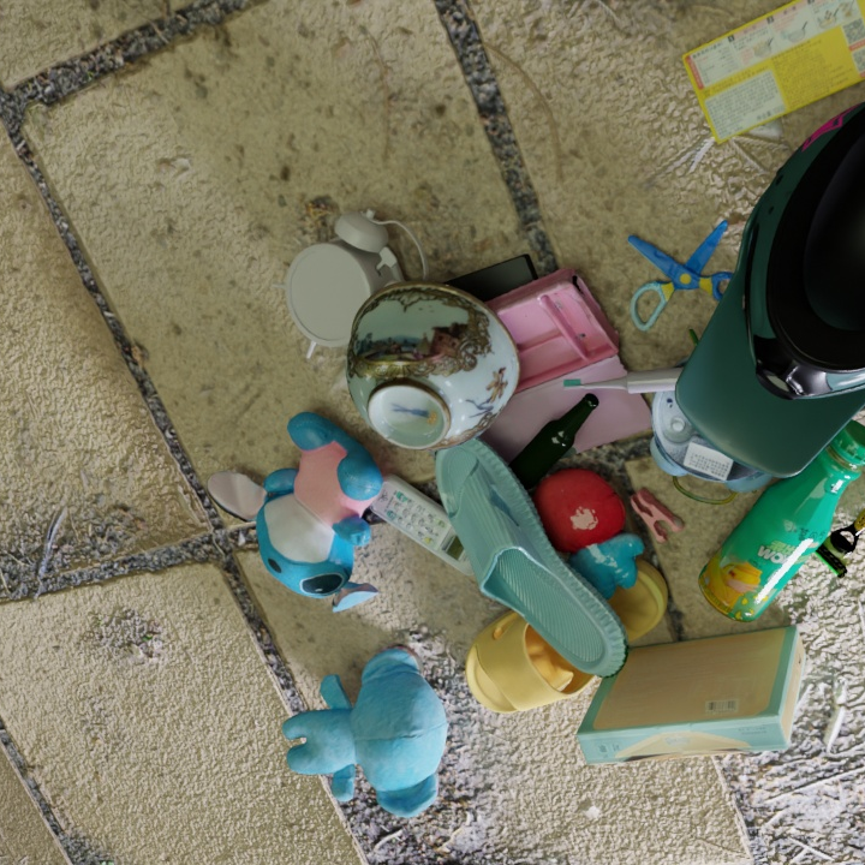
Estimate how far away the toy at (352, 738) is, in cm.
122.1
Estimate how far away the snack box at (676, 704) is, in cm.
103.8
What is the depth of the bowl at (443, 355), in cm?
96.6
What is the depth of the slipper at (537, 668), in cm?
110.9
